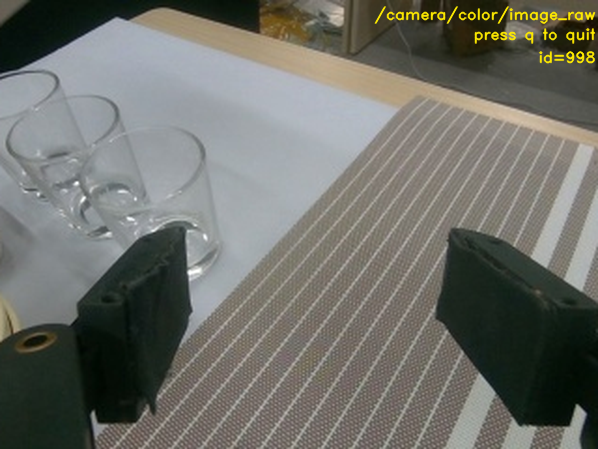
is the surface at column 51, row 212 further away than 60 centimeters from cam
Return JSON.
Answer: {"estimate": false}
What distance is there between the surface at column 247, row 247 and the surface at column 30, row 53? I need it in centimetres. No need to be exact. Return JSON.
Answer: {"estimate_cm": 52}
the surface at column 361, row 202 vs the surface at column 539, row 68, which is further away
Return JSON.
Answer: {"estimate": "surface at column 539, row 68"}
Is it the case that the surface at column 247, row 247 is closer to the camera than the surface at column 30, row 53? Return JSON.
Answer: {"estimate": true}
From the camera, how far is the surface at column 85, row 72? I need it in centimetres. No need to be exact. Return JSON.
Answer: {"estimate_cm": 47}
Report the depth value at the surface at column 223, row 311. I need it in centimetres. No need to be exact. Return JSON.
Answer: {"estimate_cm": 26}
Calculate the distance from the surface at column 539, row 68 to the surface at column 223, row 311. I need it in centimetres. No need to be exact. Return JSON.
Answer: {"estimate_cm": 187}
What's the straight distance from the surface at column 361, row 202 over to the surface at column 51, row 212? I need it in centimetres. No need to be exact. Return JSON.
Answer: {"estimate_cm": 25}
